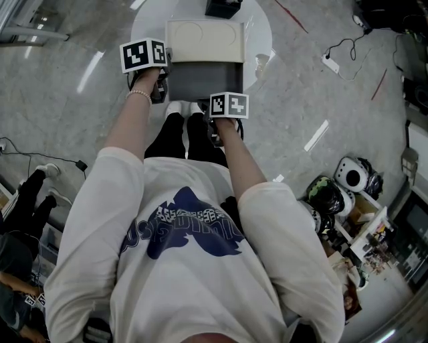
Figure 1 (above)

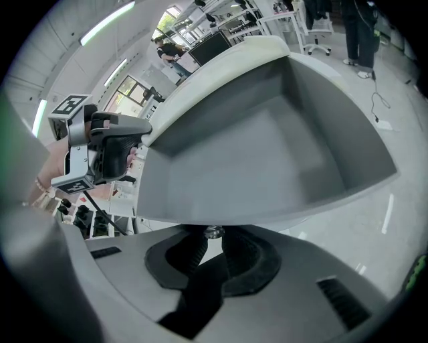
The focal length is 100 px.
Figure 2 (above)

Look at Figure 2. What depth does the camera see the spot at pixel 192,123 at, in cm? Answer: 14 centimetres
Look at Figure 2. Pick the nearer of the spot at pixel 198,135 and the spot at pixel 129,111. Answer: the spot at pixel 198,135
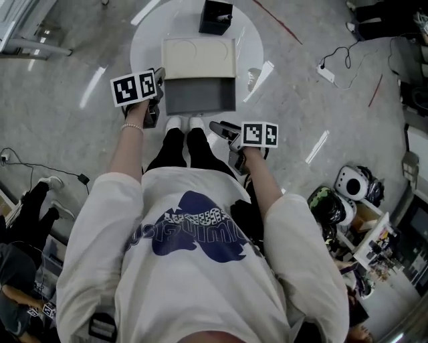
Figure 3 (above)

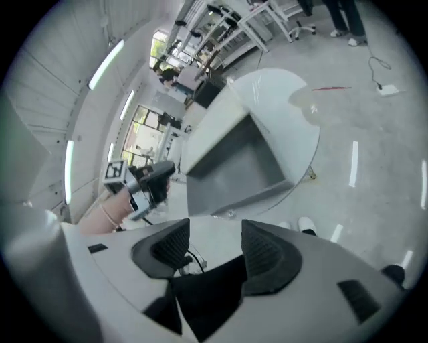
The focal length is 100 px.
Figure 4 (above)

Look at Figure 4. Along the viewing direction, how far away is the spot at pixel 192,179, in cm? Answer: 31 centimetres
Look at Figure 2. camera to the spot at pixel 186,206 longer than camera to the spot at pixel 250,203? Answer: yes
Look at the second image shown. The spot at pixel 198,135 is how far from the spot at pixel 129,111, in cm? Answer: 572 centimetres
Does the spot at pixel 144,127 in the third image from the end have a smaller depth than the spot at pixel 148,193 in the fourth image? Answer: yes
